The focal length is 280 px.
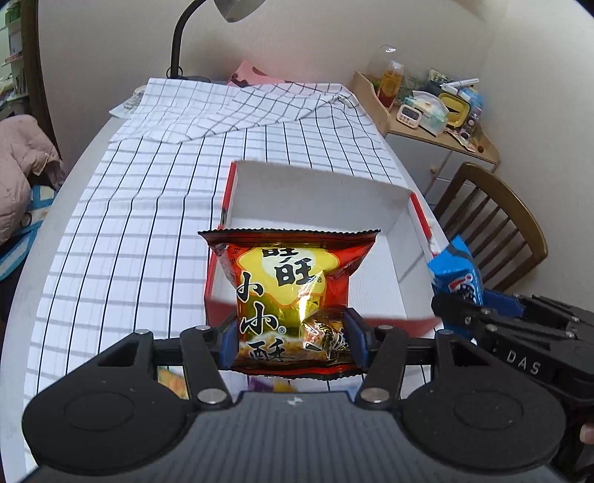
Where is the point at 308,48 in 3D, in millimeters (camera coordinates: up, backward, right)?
(703, -799, 48)

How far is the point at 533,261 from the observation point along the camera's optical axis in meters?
0.663

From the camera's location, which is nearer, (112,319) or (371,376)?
(371,376)

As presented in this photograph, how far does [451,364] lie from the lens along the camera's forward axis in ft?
0.222

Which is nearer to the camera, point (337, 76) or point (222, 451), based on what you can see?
point (222, 451)

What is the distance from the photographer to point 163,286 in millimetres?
338

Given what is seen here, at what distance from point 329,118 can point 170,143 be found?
0.429 meters

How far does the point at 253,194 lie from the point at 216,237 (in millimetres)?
265

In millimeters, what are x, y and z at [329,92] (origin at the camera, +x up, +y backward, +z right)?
(469, -744, 105)

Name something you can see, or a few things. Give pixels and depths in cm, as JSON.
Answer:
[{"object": "white checked cloth", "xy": [149, 193], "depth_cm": 43.1}, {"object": "blue packet", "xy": [462, 277], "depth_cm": 16.6}]

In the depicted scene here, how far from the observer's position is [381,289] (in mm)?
407

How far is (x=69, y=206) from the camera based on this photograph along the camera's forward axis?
0.375 m

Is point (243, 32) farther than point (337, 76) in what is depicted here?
No

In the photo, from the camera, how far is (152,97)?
0.625 metres

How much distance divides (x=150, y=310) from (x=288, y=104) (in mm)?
647

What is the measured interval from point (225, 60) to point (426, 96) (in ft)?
2.329

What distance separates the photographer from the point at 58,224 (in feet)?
1.139

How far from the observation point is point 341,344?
0.127m
